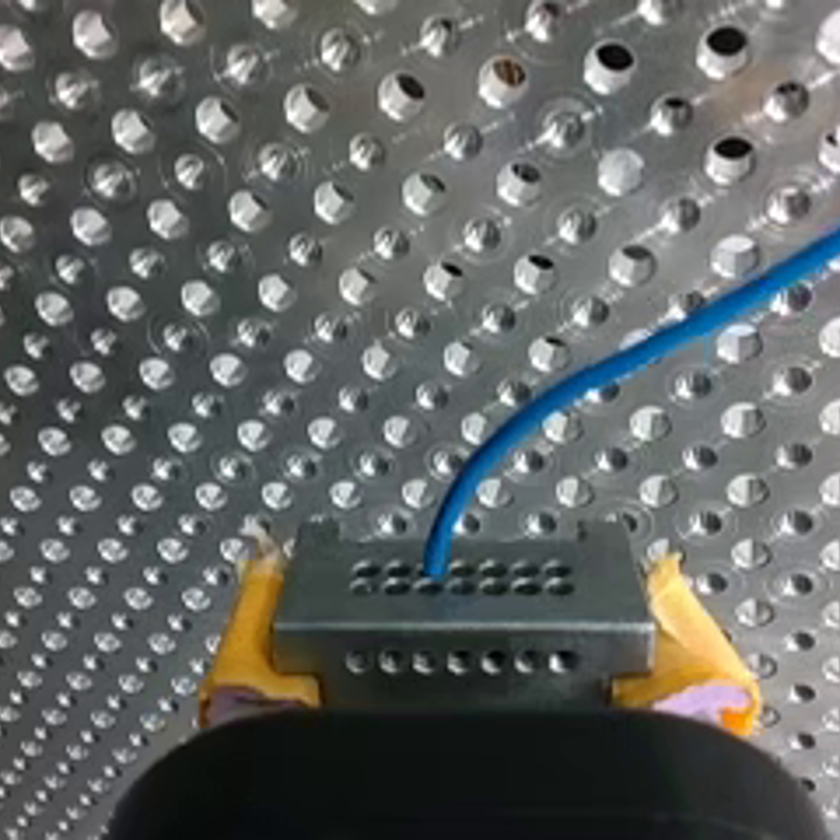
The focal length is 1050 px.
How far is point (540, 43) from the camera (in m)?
0.19
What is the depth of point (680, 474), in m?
0.24
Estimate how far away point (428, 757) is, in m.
0.09
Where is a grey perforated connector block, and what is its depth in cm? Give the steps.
Pixel: (512, 635)
Edges: (278, 614), (649, 614)
Apparent span = 649 - 278 = 371 px
Actual span ≈ 4.3 cm
Distance from the camera = focal length * actual span / apparent span = 1050 * 4.3 / 371 = 12.2 cm
